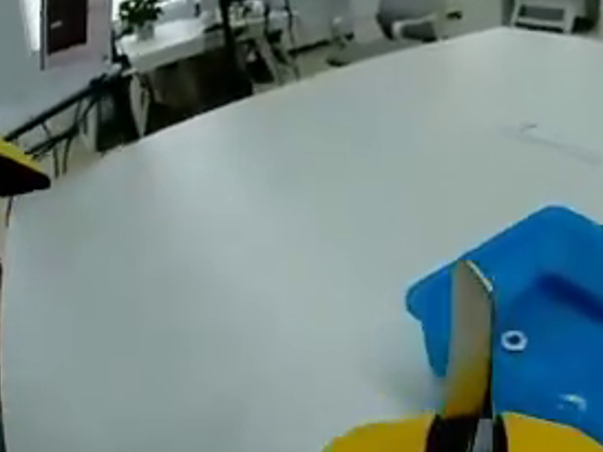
[request] In this picture, how far from the camera is the point at (270, 409) (mm)? Tell me briefly.
[reply] The point at (270, 409) sits about 249 millimetres away.
[request] What's the distance to the point at (78, 329) from the camera position (mm)? Tell me briefly.
[reply] 346 millimetres, roughly.
[request] How far is the point at (573, 131) from me, looking through this camera (mm)? Tell me briefly.
[reply] Close to 453 millimetres.
[request] Of the point at (398, 287) and the point at (224, 170), which lies nearer to the camera? Tell me briefly.
[reply] the point at (398, 287)
[request] camera to the point at (182, 375) distance pls
(Unit: mm) Tell me briefly.
[reply] Its depth is about 285 millimetres.
[request] I'm wondering how far the point at (100, 369) is from the point at (398, 287). (Unit: mm) Tell me briefly.
[reply] About 223 millimetres apart.
[request] How long would a straight line from the point at (573, 131) to the point at (224, 170) be (mm)? Tell me briefly.
[reply] It comes to 409 millimetres.
[request] Distance of the point at (100, 369) from the lens (mm)? Tell me briefly.
[reply] 303 millimetres or so.
